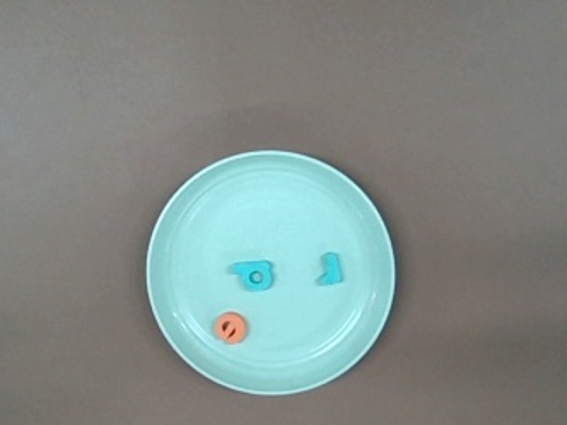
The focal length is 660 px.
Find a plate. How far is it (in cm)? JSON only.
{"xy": [267, 239], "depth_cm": 54.4}
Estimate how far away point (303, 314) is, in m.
0.55
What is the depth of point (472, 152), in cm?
52.4
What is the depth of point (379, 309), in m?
0.53
